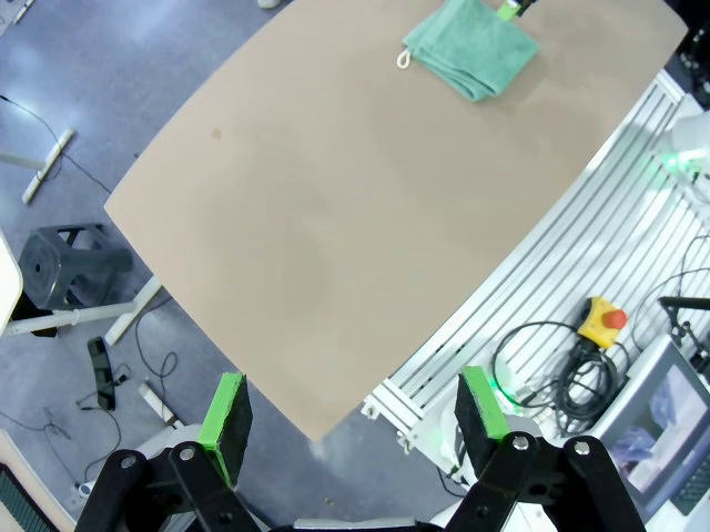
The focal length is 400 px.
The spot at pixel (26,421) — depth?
173.0cm or so.
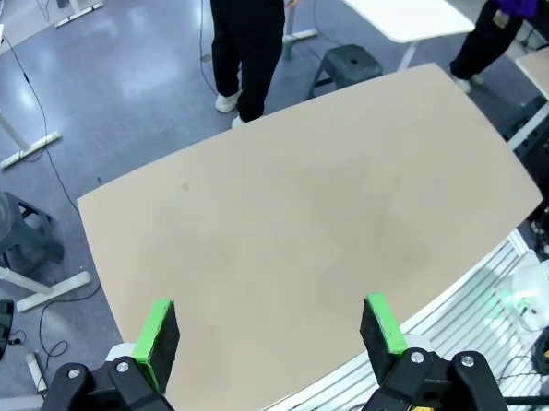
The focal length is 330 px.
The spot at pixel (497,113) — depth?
222.7cm or so.
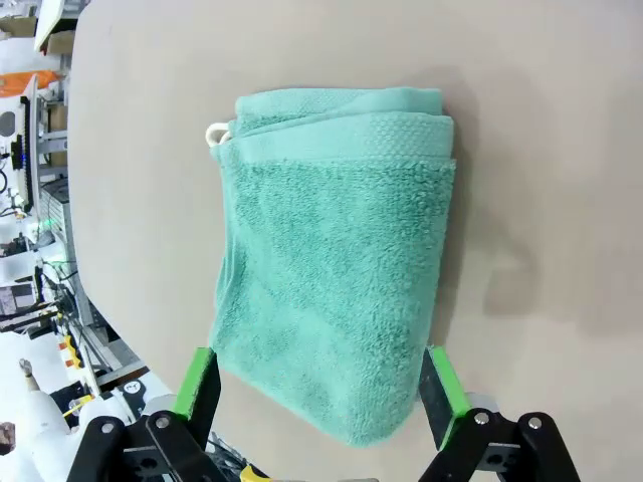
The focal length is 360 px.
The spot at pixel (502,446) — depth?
8.0cm or so.
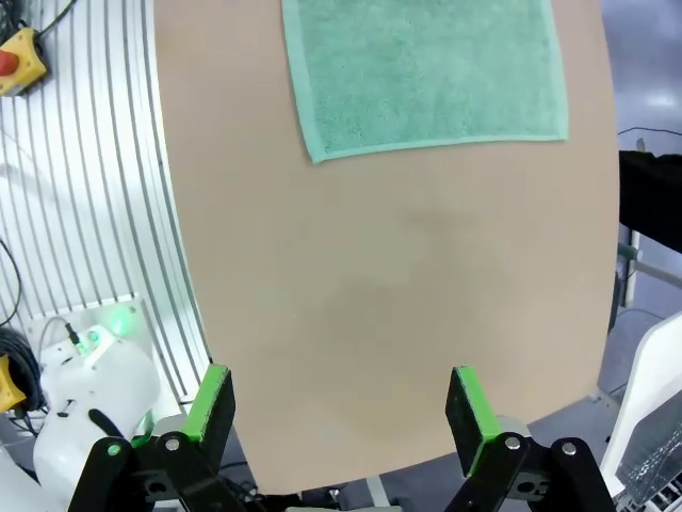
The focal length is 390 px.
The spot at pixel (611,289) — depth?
51.3cm or so.
